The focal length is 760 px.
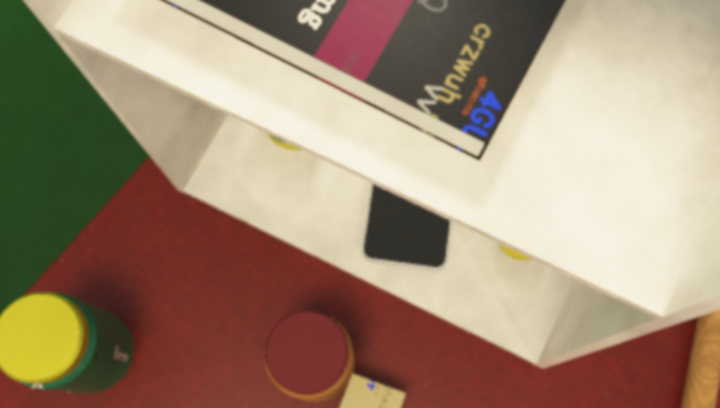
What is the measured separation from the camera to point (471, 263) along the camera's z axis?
640mm

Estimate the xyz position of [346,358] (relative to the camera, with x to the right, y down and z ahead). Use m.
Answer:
(-0.010, 0.108, 0.524)

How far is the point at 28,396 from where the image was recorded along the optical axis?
0.621 meters

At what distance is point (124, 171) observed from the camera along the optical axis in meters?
1.445

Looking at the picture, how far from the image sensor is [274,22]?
369mm

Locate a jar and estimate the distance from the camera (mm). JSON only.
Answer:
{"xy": [61, 344], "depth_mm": 519}

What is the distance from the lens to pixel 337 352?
1.719 feet

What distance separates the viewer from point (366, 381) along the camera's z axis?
23.01 inches

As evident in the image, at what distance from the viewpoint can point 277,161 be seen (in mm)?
668

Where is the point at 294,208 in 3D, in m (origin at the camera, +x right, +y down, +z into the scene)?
(-0.057, 0.004, 0.656)

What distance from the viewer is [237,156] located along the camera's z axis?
670mm
